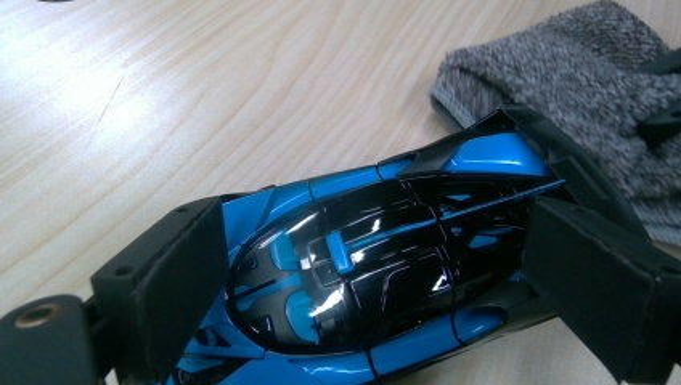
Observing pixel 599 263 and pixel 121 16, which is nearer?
pixel 599 263

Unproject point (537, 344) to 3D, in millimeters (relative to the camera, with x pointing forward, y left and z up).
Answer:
(114, -65, -50)

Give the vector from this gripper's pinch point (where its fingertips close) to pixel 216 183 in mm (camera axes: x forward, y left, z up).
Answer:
(29, 61, 11)

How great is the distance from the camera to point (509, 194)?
99mm

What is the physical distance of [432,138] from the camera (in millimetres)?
160

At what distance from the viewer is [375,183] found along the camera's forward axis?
0.347 ft

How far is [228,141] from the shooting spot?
15.4cm

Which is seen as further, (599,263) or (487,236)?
(487,236)

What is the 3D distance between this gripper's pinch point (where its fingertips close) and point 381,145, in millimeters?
53

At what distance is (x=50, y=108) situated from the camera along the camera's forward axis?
16.1 cm

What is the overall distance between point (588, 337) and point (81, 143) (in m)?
0.19

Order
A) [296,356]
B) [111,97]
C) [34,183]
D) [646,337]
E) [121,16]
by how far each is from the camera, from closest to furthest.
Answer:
[646,337]
[296,356]
[34,183]
[111,97]
[121,16]

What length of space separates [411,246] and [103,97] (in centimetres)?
16.3

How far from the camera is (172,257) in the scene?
0.07 m

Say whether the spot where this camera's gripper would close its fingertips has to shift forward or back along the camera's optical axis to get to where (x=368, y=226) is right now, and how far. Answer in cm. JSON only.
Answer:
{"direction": "back", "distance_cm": 2.3}

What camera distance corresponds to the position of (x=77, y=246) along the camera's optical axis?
126mm

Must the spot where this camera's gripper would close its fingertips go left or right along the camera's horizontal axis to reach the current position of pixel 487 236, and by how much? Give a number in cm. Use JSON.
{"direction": "right", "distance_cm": 3.1}

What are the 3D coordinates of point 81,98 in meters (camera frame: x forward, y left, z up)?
(0.164, 0.124, 0.045)

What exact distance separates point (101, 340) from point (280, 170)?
0.10 metres

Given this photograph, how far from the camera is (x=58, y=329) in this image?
0.167 ft

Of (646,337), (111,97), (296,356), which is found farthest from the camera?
(111,97)

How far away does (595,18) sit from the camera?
15.5 cm

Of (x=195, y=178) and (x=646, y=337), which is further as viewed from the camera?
(x=195, y=178)

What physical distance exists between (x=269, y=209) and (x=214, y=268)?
0.02m

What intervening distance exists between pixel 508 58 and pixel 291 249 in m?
0.12

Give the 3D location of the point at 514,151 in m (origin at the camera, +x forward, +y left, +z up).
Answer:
(0.116, -0.058, 0.014)

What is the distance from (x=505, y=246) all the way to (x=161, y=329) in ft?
0.28
